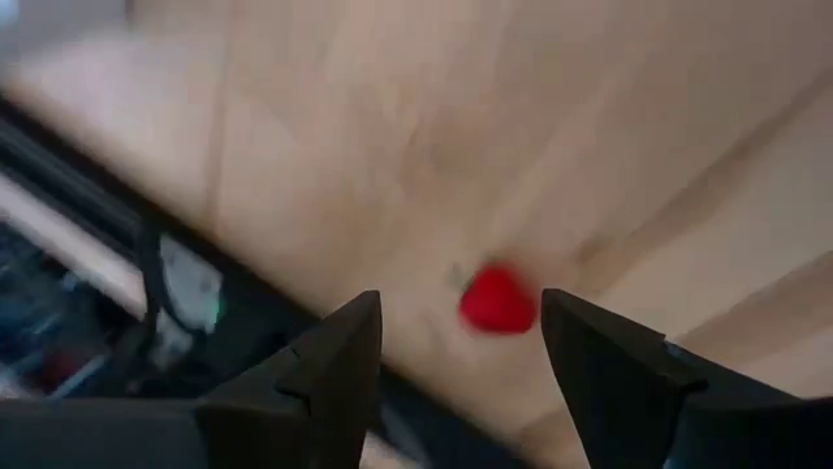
By how much should the gripper move forward to bring its tips level with the red berry?
A. 13.3cm
B. 7.1cm
Answer: B. 7.1cm
left/right distance from the fingertips to the red berry
A. right: 2.4cm
B. left: 2.4cm
Answer: A. right: 2.4cm
